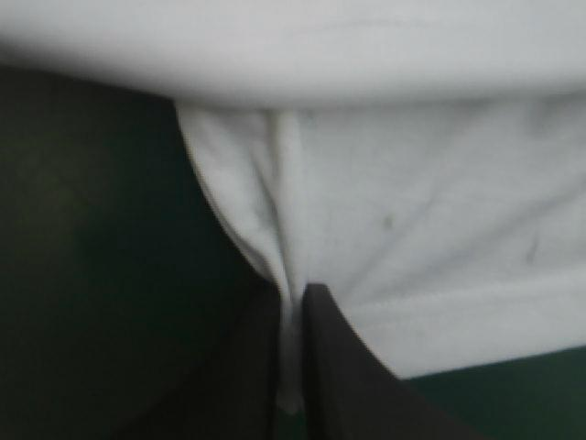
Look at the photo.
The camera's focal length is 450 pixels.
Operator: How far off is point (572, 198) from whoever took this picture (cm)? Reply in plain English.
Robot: From where the picture was taken, point (572, 198) is about 13.3 centimeters away.
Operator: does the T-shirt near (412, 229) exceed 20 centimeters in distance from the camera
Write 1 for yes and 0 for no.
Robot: 0
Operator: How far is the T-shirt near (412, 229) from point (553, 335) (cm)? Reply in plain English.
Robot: The estimated distance from point (553, 335) to the T-shirt near (412, 229) is 6.2 centimeters.
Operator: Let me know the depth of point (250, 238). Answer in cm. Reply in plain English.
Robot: Relative to the camera, point (250, 238) sits at a depth of 11.2 centimeters.
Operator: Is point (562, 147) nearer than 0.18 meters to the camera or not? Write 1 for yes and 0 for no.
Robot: 1
